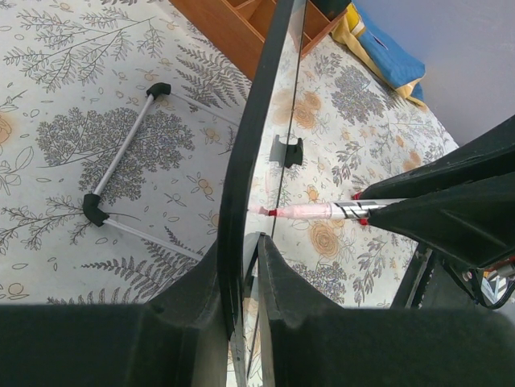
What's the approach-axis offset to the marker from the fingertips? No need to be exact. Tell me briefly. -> To be level with the marker, the gripper must still advance 0.03 m.
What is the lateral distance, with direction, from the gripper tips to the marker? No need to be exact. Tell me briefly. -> Taken left-right from the claw, the marker is located 0.06 m to the right.
